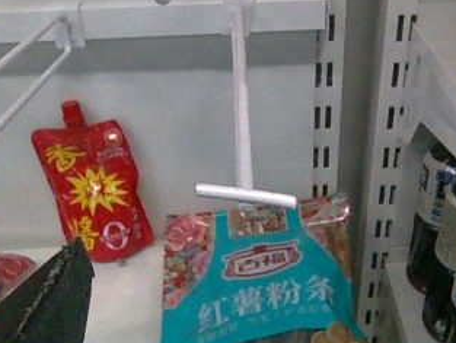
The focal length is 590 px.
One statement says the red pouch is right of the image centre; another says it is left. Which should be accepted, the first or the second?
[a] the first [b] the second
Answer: b
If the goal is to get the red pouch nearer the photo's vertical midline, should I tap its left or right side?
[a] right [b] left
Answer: b
